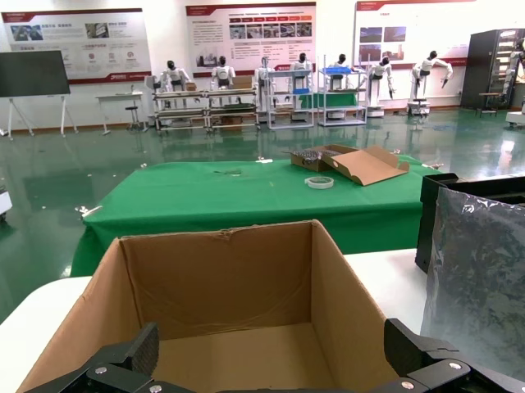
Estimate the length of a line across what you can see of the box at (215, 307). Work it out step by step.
Real span ≈ 24.3 cm
Opposite edges: (72, 309), (376, 305)
Apparent span = √((376 - 72)² + (309 - 305)²) = 304 px
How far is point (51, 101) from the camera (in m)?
6.784
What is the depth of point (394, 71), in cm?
730.5
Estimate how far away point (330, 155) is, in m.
1.252
